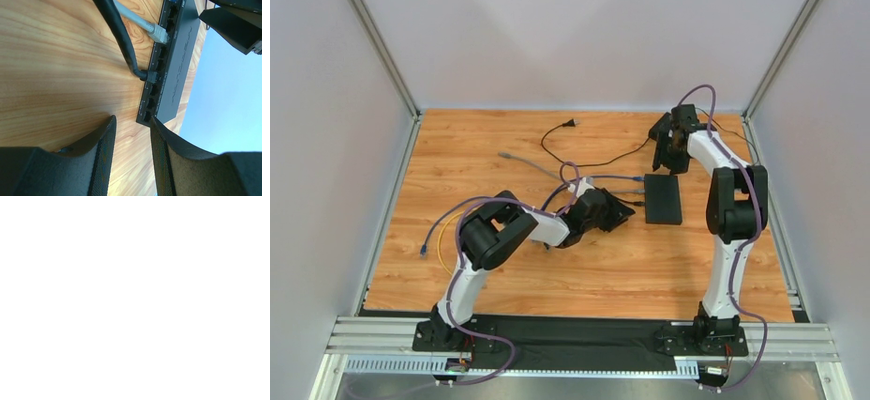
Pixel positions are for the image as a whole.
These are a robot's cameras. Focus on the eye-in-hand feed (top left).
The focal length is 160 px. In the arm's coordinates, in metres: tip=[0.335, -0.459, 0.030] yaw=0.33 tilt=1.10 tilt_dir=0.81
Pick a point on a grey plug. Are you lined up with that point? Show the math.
Grey plug: at (157, 34)
Where the gripper would land, going straight down: (117, 116)
Offset right in the picture ≈ 0.046 m
Offset up in the picture ≈ 0.074 m
Picture right, in the arm's axes = (cos(yaw), sin(yaw)) = (cos(0.33), sin(0.33)) = (0.946, 0.324)
Picture up, in the arm's axes = (-sin(yaw), cos(yaw)) = (-0.324, 0.946)
Move = offset right · picture right + offset up · picture up = 0.046 · (0.946, 0.324) + 0.074 · (-0.324, 0.946) = (0.020, 0.085) m
New position = tip + move = (0.335, -0.459) + (0.020, 0.085) = (0.355, -0.374) m
Distance to move = √(0.020² + 0.085²) = 0.087 m
Lined up (within 0.02 m)? 0.087 ≥ 0.02, so no
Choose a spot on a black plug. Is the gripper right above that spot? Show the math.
Black plug: at (149, 75)
Where the gripper would land, going straight down: (117, 116)
Offset right in the picture ≈ 0.030 m
Offset up in the picture ≈ 0.036 m
Picture right, in the arm's axes = (cos(yaw), sin(yaw)) = (cos(0.33), sin(0.33)) = (0.946, 0.324)
Picture up, in the arm's axes = (-sin(yaw), cos(yaw)) = (-0.324, 0.946)
Move = offset right · picture right + offset up · picture up = 0.030 · (0.946, 0.324) + 0.036 · (-0.324, 0.946) = (0.017, 0.044) m
New position = tip + move = (0.335, -0.459) + (0.017, 0.044) = (0.352, -0.415) m
Distance to move = √(0.017² + 0.044²) = 0.047 m
Lined up (within 0.02 m)? 0.047 ≥ 0.02, so no
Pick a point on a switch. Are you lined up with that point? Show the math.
Switch: at (180, 65)
Where the gripper would land, going straight down: (117, 116)
Offset right in the picture ≈ 0.104 m
Offset up in the picture ≈ 0.033 m
Picture right, in the arm's axes = (cos(yaw), sin(yaw)) = (cos(0.33), sin(0.33)) = (0.946, 0.324)
Picture up, in the arm's axes = (-sin(yaw), cos(yaw)) = (-0.324, 0.946)
Move = offset right · picture right + offset up · picture up = 0.104 · (0.946, 0.324) + 0.033 · (-0.324, 0.946) = (0.088, 0.065) m
New position = tip + move = (0.335, -0.459) + (0.088, 0.065) = (0.423, -0.394) m
Distance to move = √(0.088² + 0.065²) = 0.109 m
Lined up (within 0.02 m)? 0.109 ≥ 0.02, so no
